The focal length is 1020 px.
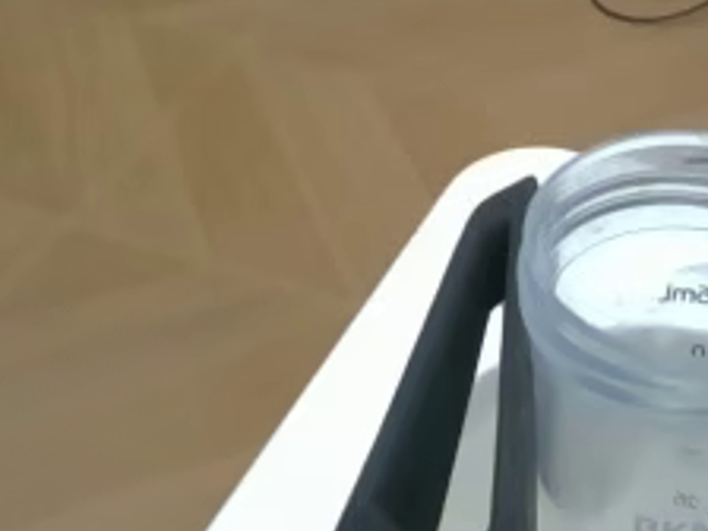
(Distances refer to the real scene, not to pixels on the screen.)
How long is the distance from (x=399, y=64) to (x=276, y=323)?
0.48 metres

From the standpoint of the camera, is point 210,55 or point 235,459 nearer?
point 235,459

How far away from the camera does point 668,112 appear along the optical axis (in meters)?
1.35

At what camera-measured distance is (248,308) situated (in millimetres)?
1212

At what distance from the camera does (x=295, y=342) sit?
1.17 meters

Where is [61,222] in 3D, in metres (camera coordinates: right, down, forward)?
(-0.342, -0.052, 1.343)

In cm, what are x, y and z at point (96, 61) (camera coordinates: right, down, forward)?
(-35.2, -29.2, 156.2)

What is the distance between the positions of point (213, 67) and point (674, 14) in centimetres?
68.7

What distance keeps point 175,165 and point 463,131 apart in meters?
0.37

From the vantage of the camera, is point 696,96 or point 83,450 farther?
point 696,96

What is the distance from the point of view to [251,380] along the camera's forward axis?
3.741 ft

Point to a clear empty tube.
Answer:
(696, 412)

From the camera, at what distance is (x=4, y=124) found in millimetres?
1486

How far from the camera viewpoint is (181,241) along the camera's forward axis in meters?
1.30

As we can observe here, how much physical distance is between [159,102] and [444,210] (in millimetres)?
1243

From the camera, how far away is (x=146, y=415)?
1.13 meters

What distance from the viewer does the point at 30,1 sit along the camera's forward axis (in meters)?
1.68
